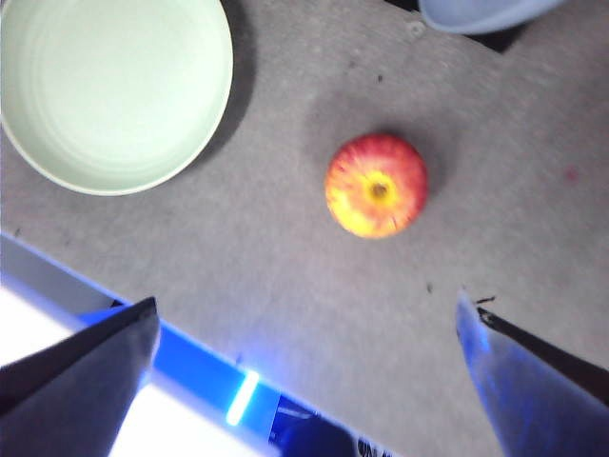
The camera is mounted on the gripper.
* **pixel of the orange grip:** not found
